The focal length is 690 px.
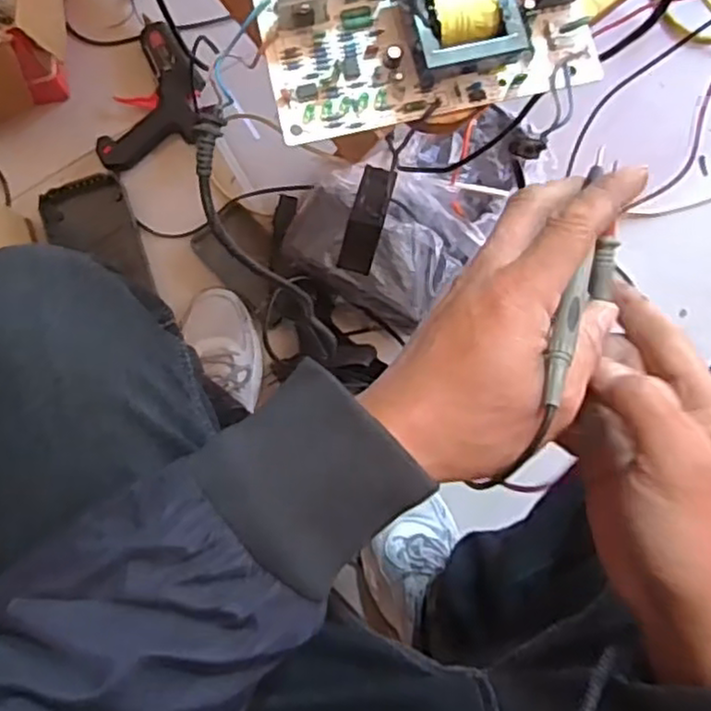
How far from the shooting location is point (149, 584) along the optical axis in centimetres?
29.1

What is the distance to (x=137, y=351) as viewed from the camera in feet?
1.140

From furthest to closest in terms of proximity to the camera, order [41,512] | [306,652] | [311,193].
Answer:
1. [311,193]
2. [306,652]
3. [41,512]

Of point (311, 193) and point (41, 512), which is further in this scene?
point (311, 193)

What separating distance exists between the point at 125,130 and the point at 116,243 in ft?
0.472

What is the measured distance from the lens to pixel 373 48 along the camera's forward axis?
0.316 metres

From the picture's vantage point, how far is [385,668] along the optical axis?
417mm

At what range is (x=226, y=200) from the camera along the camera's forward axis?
81.4 cm

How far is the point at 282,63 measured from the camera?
314 millimetres

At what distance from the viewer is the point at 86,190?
80.1 cm

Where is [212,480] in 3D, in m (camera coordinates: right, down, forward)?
(-0.063, 0.050, 0.308)

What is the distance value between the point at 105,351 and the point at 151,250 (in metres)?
0.535

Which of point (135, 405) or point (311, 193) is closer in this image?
point (135, 405)

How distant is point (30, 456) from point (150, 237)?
55.5 cm

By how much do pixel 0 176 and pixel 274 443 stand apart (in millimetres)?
695

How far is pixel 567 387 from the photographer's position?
0.999ft

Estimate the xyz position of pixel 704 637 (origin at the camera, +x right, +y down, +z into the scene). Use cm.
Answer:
(13.7, 10.7, 32.2)

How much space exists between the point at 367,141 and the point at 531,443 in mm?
519

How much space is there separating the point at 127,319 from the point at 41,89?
561mm

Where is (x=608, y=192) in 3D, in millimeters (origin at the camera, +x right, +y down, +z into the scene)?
(112, -76, 312)

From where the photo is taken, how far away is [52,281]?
1.056 ft

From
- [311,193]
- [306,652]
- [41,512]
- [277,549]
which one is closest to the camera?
[277,549]
